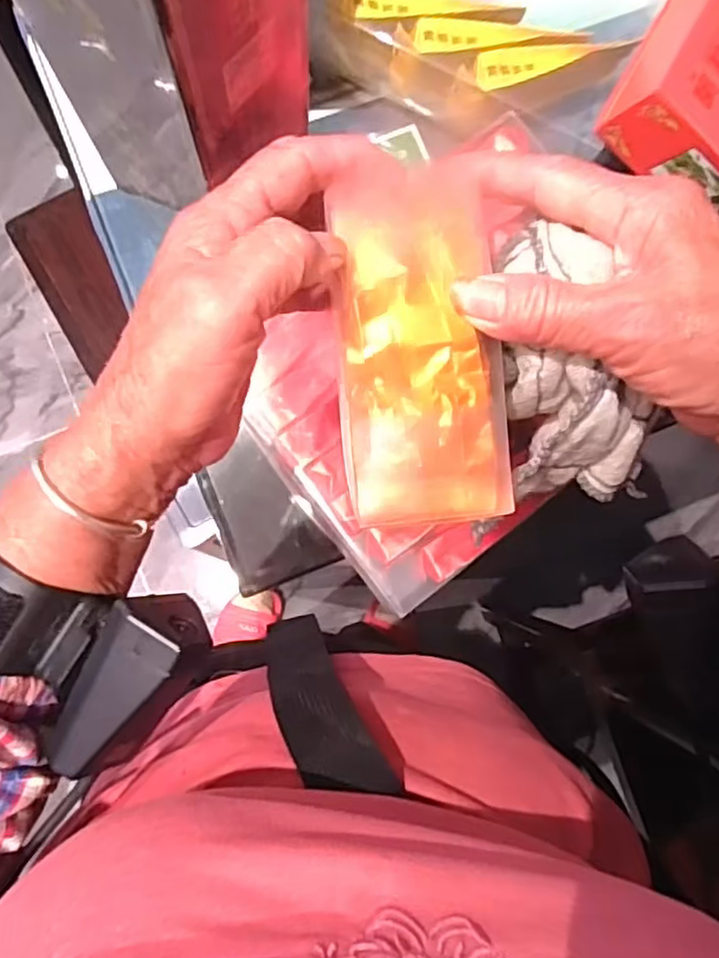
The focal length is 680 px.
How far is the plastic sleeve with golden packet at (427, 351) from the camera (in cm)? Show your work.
Edges: (402, 167), (434, 525)
Actual span ≈ 13.3 cm
Span in pixels = √((434 - 402)² + (525 - 167)²) = 359 px
Depth = focal length · actual span / span in pixels = 680 · 13.3 / 359 = 25.2 cm
